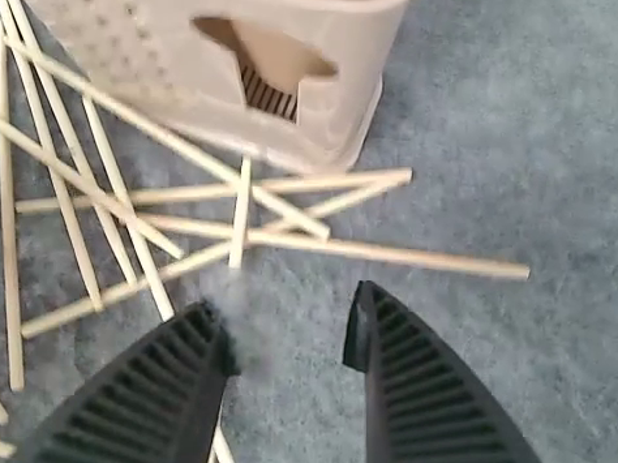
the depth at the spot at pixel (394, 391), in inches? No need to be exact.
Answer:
4
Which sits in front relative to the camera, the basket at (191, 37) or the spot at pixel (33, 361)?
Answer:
basket at (191, 37)
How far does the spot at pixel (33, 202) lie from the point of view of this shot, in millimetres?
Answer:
286
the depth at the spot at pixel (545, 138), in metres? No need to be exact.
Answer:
0.30
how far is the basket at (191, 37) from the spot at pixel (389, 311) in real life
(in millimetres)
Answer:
118
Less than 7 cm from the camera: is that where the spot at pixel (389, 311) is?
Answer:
no
